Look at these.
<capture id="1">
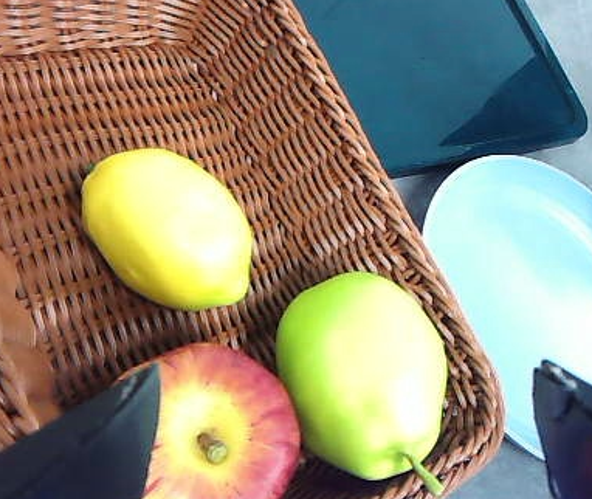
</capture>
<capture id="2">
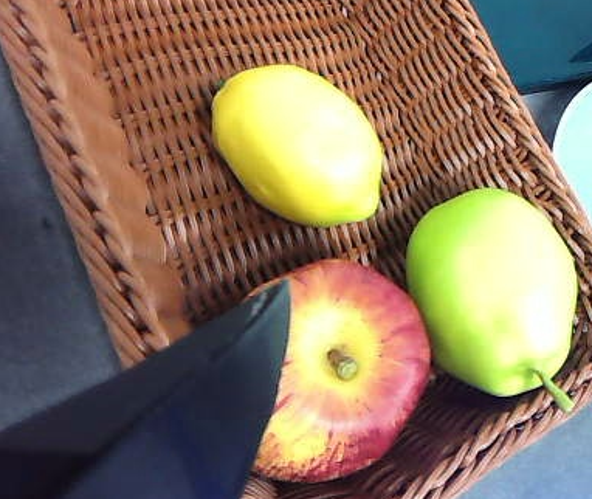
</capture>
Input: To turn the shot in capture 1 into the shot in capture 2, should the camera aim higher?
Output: No.
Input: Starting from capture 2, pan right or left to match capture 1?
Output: Right.
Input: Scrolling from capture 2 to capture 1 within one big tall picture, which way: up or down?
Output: Up.
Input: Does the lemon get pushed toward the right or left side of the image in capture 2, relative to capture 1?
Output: Right.
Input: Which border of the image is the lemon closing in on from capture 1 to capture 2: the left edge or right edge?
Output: Right edge.
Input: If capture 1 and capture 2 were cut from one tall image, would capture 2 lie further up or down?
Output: Down.
